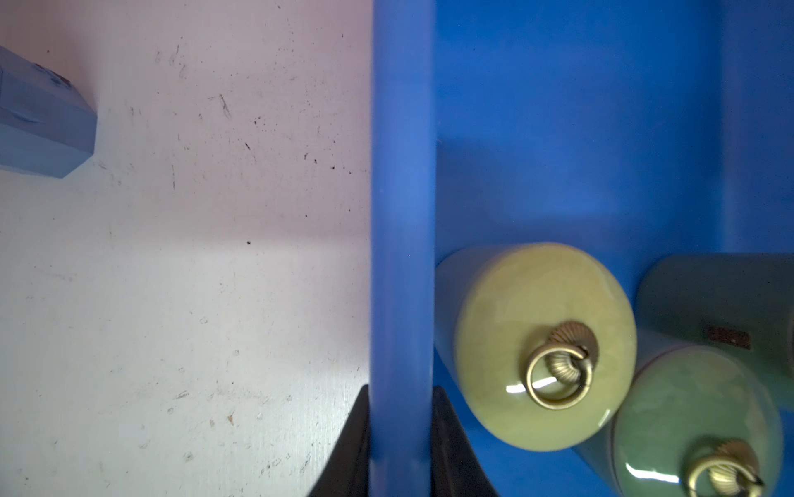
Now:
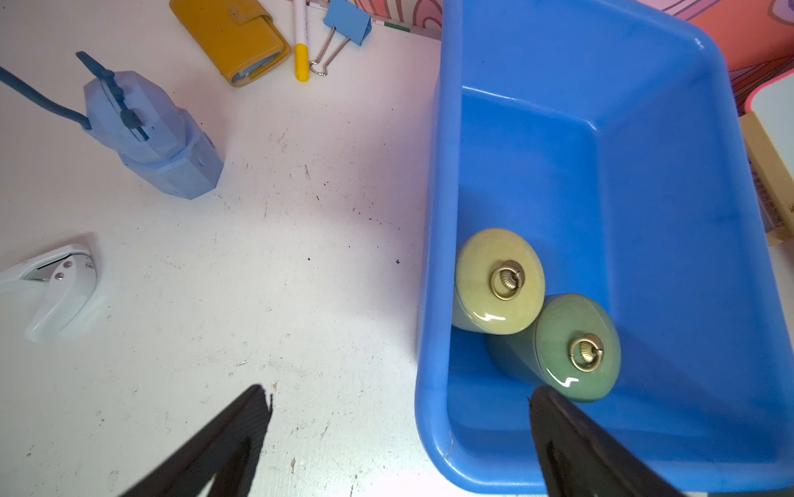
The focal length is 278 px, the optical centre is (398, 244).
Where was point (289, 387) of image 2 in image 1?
[250, 417]
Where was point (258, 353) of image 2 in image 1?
[201, 380]
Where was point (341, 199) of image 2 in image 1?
[284, 143]
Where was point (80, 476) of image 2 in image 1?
out of view
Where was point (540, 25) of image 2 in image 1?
out of view
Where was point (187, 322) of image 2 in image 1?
[98, 351]
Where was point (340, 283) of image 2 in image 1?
[300, 272]
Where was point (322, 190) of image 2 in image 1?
[252, 133]
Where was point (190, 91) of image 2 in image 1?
out of view
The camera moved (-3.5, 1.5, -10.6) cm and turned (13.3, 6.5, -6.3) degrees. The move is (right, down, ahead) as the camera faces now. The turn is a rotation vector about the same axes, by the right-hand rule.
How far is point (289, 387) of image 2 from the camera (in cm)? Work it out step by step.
Match in image 1: (250, 417)
Lens distortion: small, but non-square pixels can throw off triangulation
Estimated depth: about 25.2 cm
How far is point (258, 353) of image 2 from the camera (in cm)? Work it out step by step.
Match in image 1: (201, 380)
Lens distortion: small, but non-square pixels can throw off triangulation
Estimated depth: about 25.3 cm
